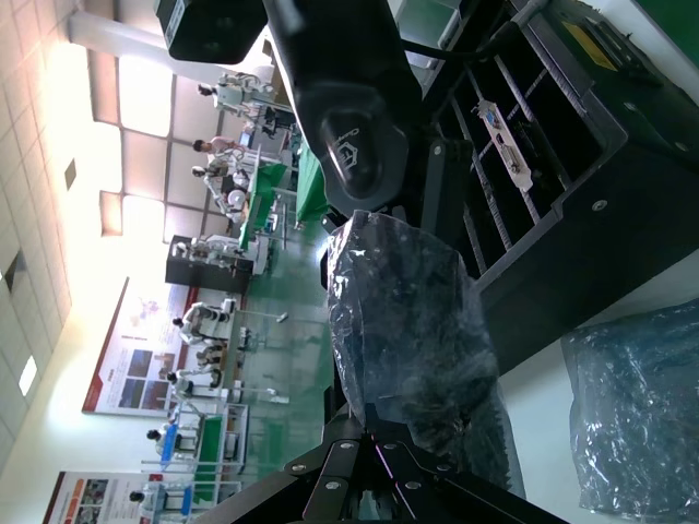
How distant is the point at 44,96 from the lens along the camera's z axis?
5179 mm

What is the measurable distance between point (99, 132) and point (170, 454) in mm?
5015

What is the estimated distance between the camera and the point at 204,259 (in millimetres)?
6827

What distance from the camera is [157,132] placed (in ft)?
22.163

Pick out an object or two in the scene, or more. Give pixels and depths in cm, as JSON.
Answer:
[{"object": "black crate", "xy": [568, 164], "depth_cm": 35.7}, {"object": "loose bag", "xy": [639, 415], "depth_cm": 36.3}, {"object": "bagged card", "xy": [410, 340], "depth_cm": 17.4}]

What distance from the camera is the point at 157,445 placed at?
6.291 m

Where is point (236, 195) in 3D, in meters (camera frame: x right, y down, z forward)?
(-1.519, -0.884, 5.918)

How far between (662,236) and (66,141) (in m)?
7.231

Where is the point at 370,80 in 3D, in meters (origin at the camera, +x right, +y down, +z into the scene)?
(0.014, -0.101, 0.239)

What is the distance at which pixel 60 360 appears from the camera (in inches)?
276.21

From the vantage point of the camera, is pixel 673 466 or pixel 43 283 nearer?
pixel 673 466

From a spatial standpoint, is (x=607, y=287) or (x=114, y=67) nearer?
(x=607, y=287)

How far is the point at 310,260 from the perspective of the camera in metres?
4.941

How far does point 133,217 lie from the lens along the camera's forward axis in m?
8.135

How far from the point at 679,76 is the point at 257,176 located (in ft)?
16.905

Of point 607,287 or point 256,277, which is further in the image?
point 256,277

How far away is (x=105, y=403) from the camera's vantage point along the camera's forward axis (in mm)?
6910

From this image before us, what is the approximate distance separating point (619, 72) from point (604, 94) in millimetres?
80
